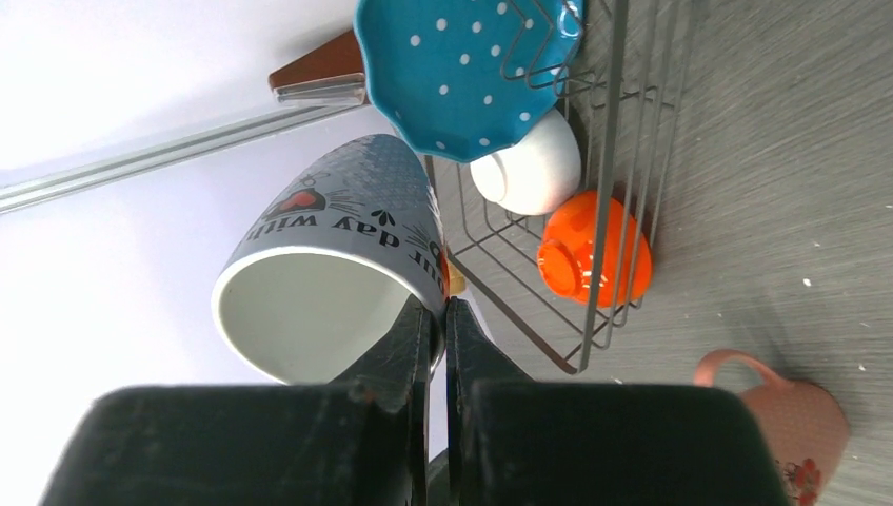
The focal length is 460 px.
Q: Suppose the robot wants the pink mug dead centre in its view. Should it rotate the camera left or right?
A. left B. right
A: B.
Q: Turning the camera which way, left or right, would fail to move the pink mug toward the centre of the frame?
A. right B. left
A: B.
